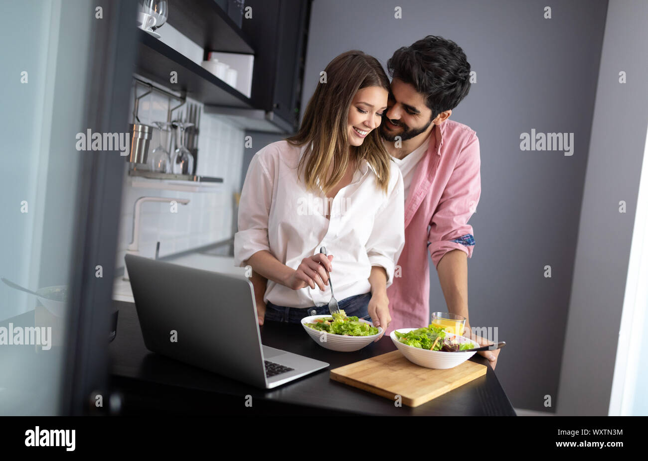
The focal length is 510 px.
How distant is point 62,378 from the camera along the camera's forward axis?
0.61 metres

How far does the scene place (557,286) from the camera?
111 inches

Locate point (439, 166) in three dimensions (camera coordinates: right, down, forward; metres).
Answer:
(0.40, -0.23, 1.78)

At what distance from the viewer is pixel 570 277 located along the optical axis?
2797 mm

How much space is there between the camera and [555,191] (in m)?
2.79

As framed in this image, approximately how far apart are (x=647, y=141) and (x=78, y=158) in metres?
2.36

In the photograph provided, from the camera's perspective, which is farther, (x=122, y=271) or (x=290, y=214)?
(x=122, y=271)

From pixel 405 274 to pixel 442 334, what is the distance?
86cm

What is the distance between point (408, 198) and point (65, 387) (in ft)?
4.46

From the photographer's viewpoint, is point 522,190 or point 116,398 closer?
point 116,398

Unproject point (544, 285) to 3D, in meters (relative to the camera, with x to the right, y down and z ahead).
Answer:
(1.22, 0.30, 2.82)

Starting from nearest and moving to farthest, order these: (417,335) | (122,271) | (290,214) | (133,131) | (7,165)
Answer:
(7,165)
(417,335)
(290,214)
(133,131)
(122,271)

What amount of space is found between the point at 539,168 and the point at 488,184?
0.93 feet

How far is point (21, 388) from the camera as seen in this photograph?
59 cm

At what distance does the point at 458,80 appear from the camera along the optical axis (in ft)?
5.27

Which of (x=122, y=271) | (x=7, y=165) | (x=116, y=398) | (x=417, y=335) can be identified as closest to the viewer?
(x=7, y=165)

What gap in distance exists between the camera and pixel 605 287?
2426mm

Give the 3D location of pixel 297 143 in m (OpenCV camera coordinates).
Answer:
(-0.07, -0.25, 1.45)

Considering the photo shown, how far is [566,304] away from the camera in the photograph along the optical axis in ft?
9.21

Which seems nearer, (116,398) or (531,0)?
(116,398)

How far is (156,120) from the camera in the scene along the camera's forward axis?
7.40 ft

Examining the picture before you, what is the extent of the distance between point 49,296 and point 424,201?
139 cm

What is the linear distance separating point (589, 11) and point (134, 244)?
2.61 metres
